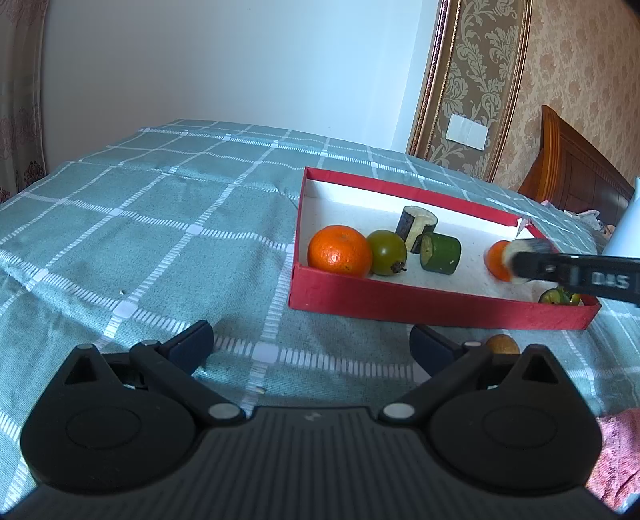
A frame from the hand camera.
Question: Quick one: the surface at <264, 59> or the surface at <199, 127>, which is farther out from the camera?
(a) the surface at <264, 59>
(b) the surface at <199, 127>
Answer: (a)

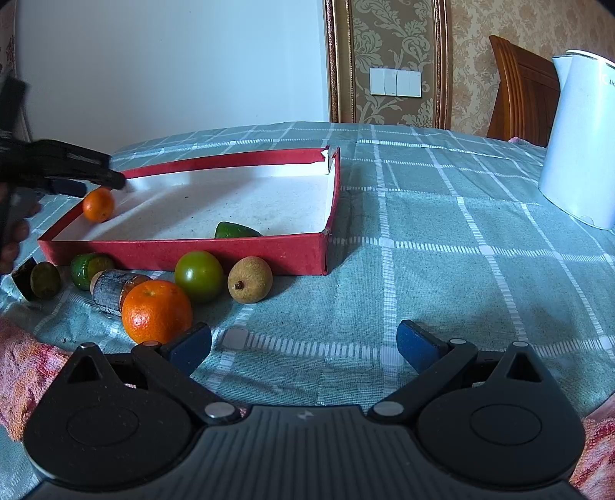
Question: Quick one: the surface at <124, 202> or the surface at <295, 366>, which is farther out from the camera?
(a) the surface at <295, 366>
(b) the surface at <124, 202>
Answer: (b)

